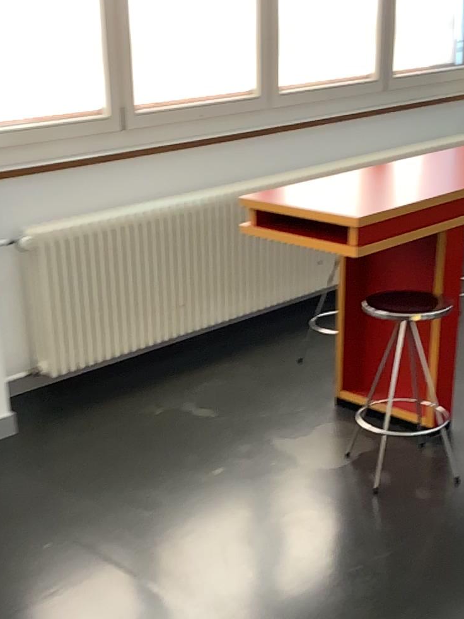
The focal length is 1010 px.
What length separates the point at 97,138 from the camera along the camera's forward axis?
13.7 ft

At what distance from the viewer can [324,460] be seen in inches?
137

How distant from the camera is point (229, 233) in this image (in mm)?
4536

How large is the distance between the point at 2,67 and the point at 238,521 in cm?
202

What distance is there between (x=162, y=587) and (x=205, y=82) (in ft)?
8.74

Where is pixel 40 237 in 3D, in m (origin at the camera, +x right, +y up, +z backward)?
(-0.74, 0.27, -3.92)

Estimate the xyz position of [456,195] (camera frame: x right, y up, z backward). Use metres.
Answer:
(0.76, 0.38, -3.45)

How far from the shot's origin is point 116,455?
355 cm

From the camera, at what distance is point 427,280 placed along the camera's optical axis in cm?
352

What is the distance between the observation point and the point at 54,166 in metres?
4.07

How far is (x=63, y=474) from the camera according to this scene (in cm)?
342

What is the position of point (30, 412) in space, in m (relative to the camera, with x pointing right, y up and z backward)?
(-0.78, -0.40, -3.89)

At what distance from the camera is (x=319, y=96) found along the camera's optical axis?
201 inches

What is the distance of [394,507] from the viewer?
10.3 ft
